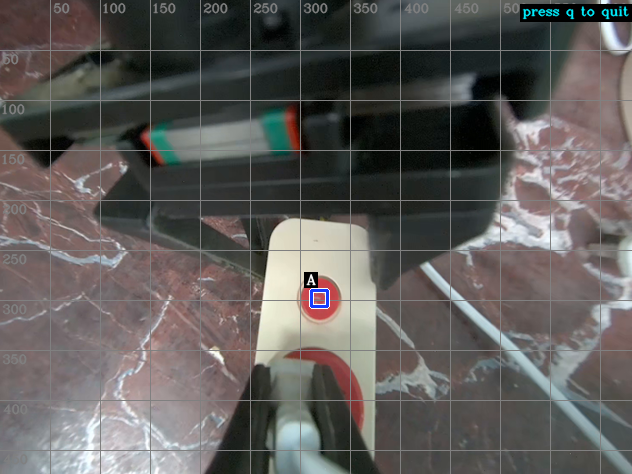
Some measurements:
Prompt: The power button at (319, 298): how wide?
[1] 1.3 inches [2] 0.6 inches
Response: 2

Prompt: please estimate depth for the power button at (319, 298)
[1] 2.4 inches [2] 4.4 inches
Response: 2

